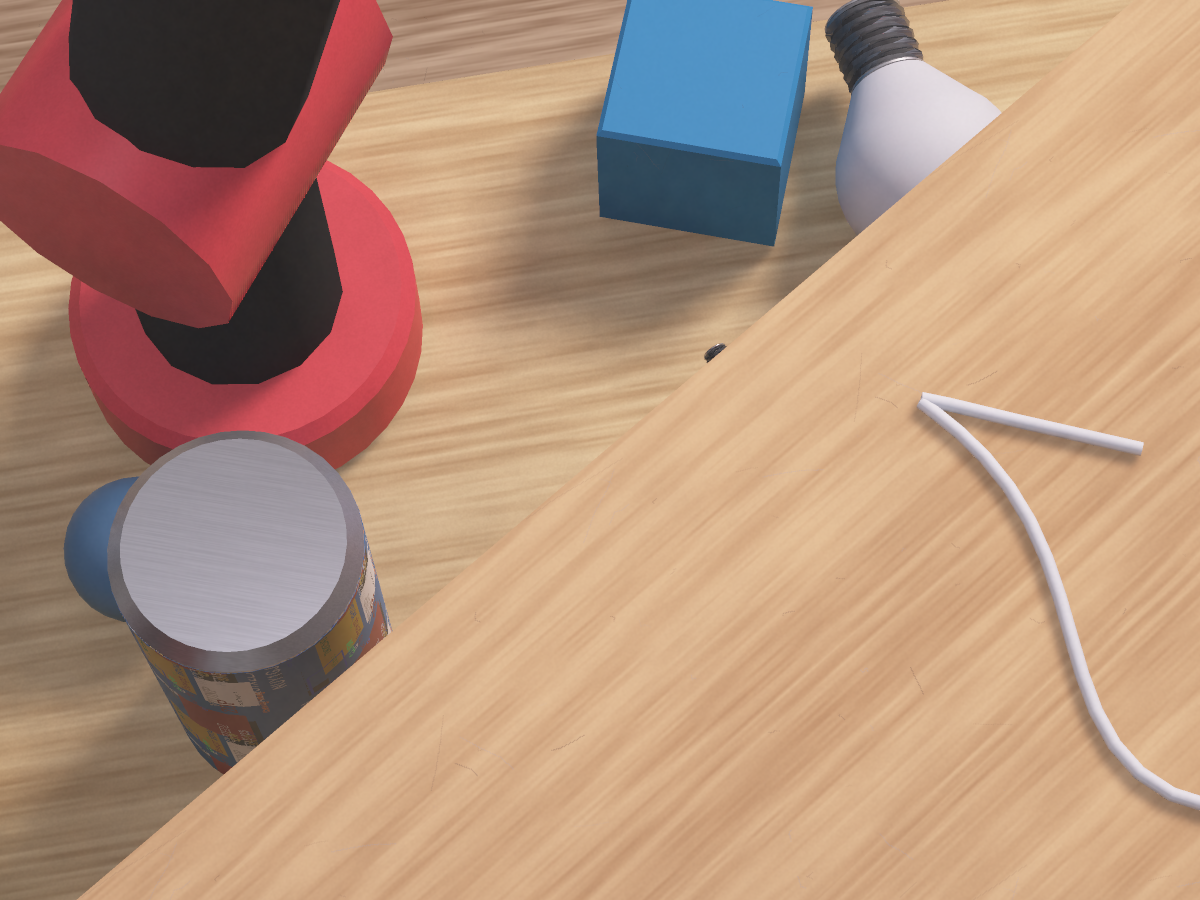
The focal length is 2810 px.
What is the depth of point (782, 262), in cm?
87.8
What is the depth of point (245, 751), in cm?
77.4
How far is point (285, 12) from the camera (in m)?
0.611
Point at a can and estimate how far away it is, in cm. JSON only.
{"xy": [244, 584], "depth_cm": 71.1}
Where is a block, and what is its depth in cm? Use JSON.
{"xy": [703, 115], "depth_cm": 83.5}
